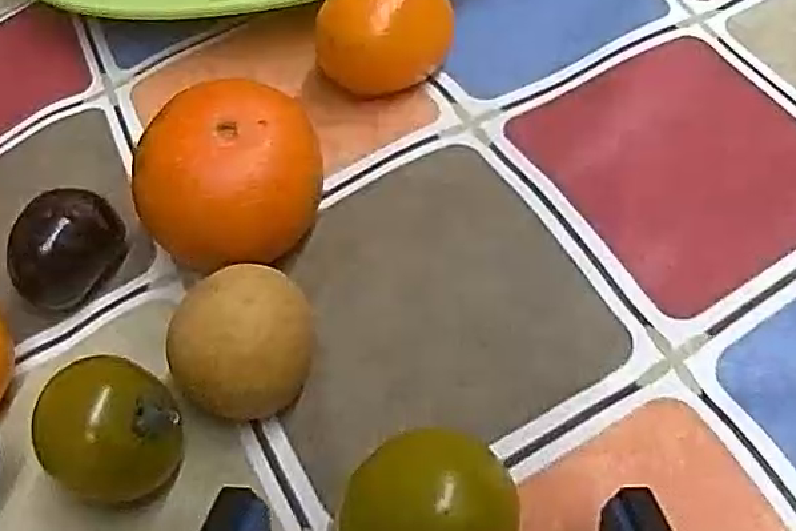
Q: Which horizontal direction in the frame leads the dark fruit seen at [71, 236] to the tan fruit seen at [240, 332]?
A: right
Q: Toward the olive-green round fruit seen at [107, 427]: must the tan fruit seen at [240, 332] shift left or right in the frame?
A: left
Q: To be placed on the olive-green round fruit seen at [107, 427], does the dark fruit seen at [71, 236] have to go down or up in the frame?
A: down
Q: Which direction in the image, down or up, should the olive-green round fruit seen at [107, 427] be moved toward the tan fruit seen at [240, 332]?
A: up
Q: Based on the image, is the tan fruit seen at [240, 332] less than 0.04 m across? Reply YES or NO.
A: YES
